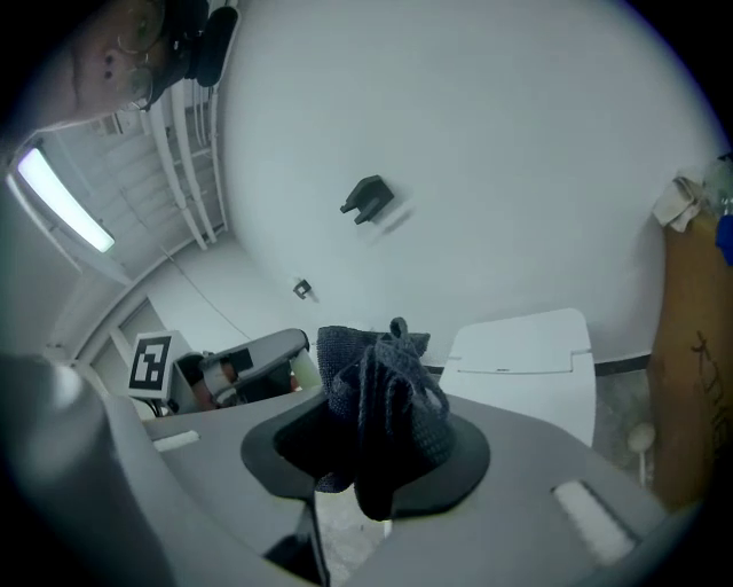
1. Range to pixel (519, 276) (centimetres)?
Around 44.1 cm
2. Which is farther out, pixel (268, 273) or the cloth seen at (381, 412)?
Pixel (268, 273)
